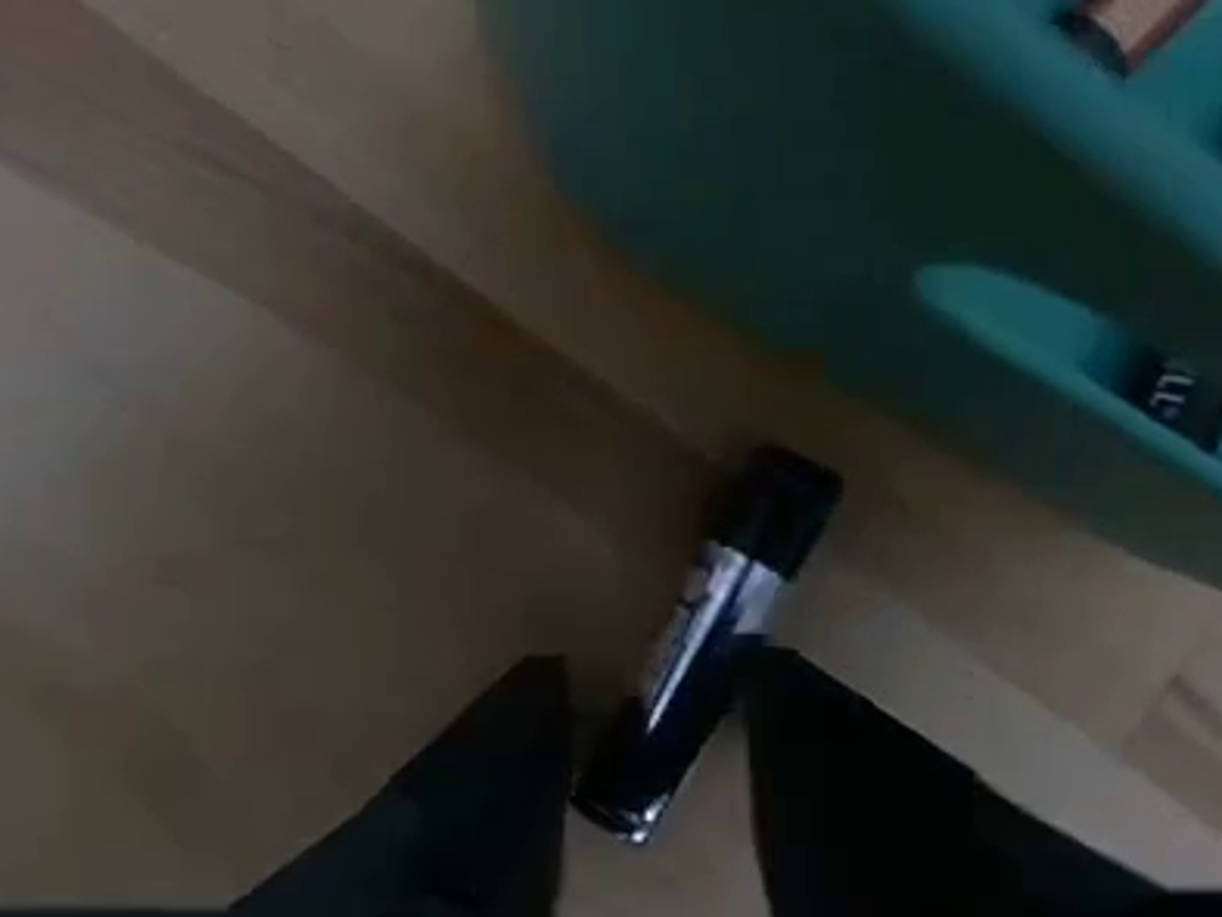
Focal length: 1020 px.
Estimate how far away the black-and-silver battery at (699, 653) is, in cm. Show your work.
Physical size ≈ 4.2 cm
Opposite edges: (608, 828), (802, 459)
Size in pixels = √((802 - 608)² + (828 - 459)²) = 417 px
Distance from the camera = focal length · physical size / size in pixels = 1020 · 4.2 / 417 = 10.3 cm
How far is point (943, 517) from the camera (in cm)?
11.0
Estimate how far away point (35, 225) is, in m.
0.093
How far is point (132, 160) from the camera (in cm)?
9.4
